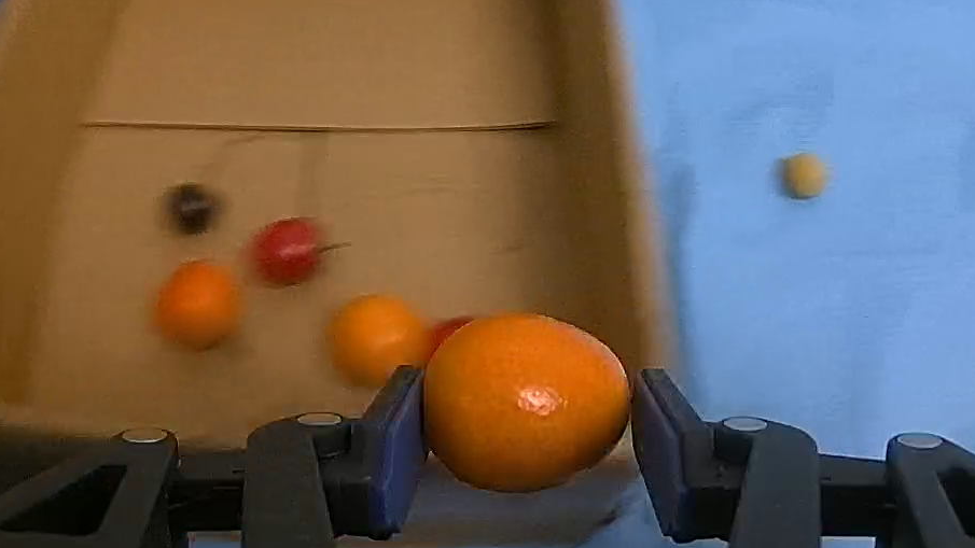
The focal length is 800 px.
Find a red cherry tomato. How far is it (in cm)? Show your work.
Location: (288, 249)
Endpoints: (263, 227), (313, 276)
Size in the image = √((313 − 263)² + (276 − 227)²) = 70 px
Real size ≈ 3.2 cm
Depth = focal length × real size / size in the image = 800 × 3.2 / 70 = 36.6 cm
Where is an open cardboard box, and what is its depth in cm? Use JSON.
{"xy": [21, 162], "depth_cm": 32.4}
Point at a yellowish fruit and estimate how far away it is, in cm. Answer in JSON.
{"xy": [801, 172], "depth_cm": 44.5}
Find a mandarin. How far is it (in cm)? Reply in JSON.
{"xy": [528, 402], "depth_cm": 12.2}
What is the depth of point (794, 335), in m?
0.400
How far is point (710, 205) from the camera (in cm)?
44.1
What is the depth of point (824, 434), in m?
0.369
